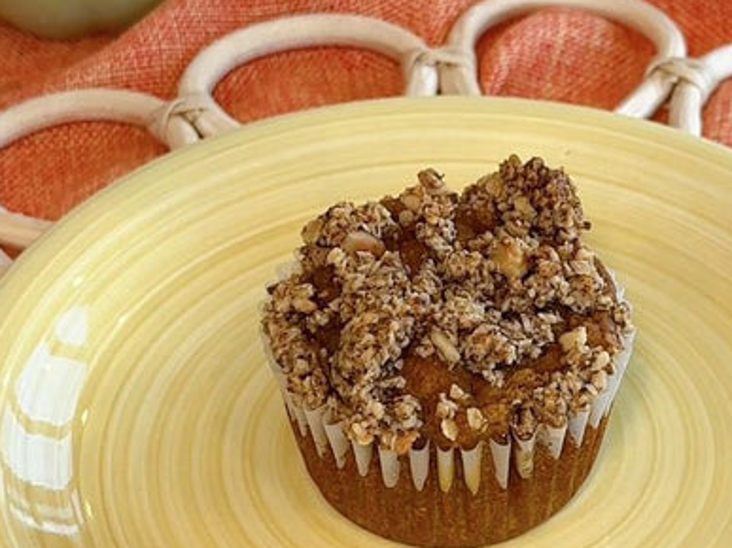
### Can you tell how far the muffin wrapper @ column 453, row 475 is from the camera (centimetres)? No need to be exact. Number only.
40

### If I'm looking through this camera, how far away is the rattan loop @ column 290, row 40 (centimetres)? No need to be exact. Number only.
56

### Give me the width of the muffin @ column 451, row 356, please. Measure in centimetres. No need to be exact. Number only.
7

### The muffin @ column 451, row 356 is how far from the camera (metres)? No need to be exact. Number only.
0.39

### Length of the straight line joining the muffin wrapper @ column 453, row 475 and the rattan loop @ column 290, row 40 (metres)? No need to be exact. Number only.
0.19

